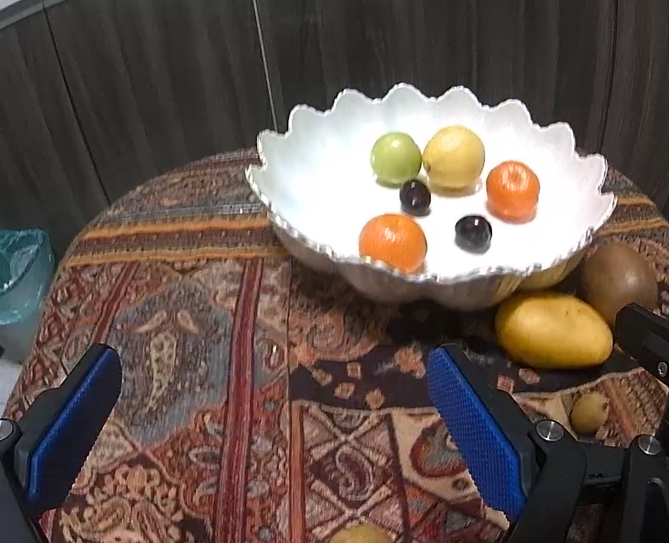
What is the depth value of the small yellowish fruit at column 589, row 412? Roughly 17.3 cm
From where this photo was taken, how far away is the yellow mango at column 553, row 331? Roughly 20.1 cm
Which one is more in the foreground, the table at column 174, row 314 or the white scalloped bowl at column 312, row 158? The table
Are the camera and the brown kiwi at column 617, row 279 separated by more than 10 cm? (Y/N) Y
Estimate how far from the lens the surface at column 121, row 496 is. Roughly 16.3 cm
